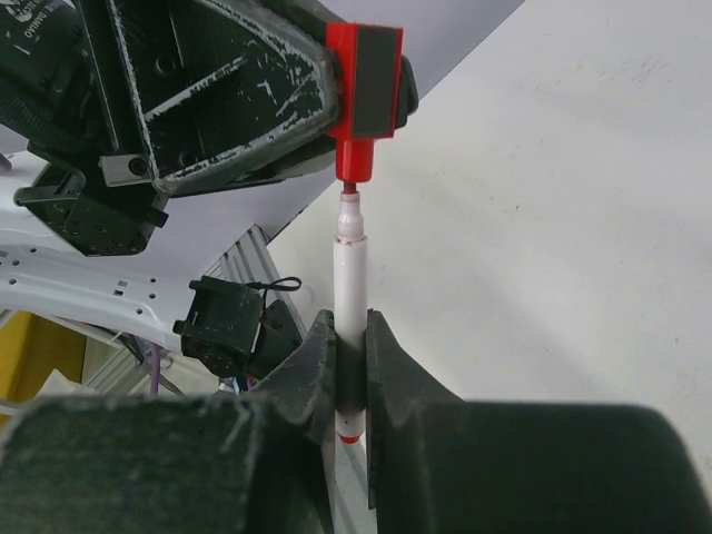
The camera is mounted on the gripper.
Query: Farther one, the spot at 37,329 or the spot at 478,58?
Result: The spot at 37,329, it's more distant.
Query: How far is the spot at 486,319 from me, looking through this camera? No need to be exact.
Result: I'd estimate 40 cm.
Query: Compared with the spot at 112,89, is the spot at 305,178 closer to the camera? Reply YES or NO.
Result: NO.
